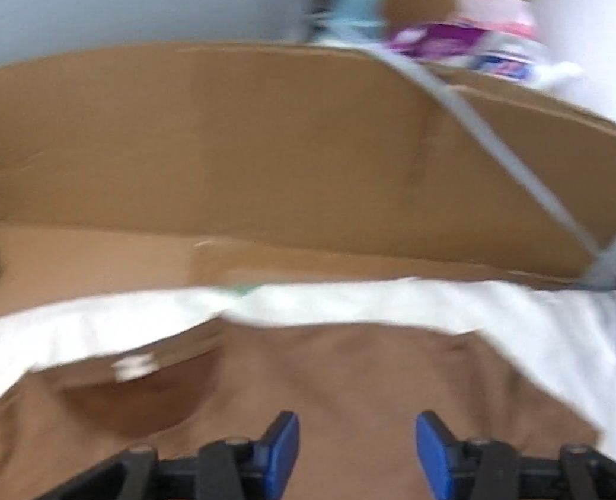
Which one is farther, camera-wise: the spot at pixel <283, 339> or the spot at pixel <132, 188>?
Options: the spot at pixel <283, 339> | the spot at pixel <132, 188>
the spot at pixel <132, 188>
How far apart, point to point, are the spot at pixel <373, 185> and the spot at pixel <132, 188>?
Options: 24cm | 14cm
24cm
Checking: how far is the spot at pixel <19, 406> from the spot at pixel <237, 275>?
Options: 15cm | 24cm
24cm
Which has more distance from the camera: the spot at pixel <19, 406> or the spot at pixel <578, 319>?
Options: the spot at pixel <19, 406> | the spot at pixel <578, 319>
the spot at pixel <578, 319>
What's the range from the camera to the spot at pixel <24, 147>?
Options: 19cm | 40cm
40cm
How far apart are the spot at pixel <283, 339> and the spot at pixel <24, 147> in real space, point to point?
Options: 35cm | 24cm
35cm
